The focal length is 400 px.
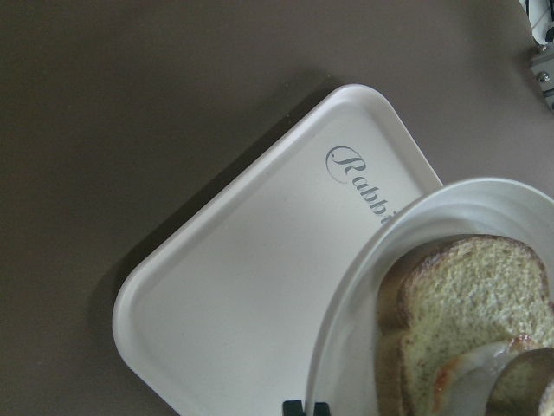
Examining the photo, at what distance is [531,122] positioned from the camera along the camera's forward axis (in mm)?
370

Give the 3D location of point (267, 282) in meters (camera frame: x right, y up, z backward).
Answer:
(-0.006, -0.043, -0.240)

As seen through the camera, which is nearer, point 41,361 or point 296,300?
point 41,361

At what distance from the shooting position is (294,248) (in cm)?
25.0

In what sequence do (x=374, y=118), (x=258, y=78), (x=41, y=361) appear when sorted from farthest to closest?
(x=374, y=118)
(x=258, y=78)
(x=41, y=361)

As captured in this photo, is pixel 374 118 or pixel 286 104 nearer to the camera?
pixel 286 104

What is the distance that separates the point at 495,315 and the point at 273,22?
8.08 inches

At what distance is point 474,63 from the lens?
0.34m

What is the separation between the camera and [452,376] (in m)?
0.16

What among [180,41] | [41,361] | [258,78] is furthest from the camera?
[258,78]

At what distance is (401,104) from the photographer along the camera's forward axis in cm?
29.8

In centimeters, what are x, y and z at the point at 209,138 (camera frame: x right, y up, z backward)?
(-3.9, 4.1, -23.0)

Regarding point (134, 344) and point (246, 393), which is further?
point (246, 393)

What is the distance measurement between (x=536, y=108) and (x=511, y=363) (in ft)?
1.00

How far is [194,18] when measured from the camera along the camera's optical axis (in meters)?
0.23

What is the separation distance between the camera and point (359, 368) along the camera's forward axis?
0.17m

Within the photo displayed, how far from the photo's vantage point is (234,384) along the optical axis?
227 mm

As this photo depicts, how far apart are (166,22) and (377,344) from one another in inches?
7.84

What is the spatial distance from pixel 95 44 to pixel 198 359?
0.17 metres

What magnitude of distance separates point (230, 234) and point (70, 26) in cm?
13.4

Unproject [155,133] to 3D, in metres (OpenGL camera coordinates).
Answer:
(-0.066, 0.041, -0.217)

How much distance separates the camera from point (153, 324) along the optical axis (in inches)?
8.20

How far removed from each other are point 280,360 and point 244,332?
30mm
